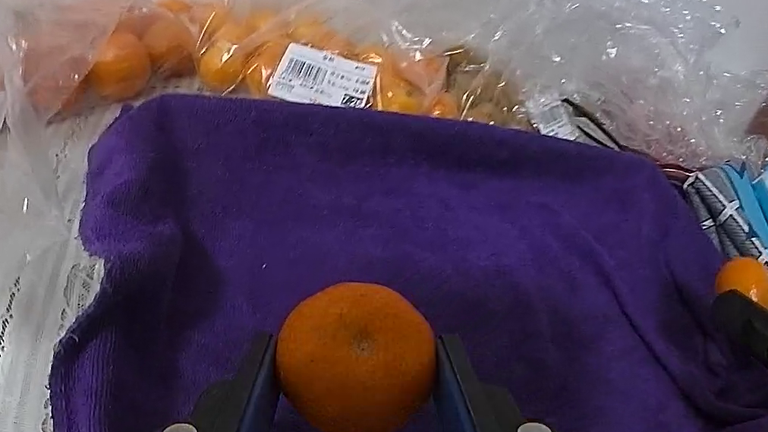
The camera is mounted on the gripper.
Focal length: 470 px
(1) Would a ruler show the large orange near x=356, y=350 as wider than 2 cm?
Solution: Yes
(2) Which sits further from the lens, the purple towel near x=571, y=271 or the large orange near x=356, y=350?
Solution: That's the purple towel.
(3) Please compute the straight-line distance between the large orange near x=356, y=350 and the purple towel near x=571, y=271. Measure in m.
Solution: Somewhere around 0.177 m.
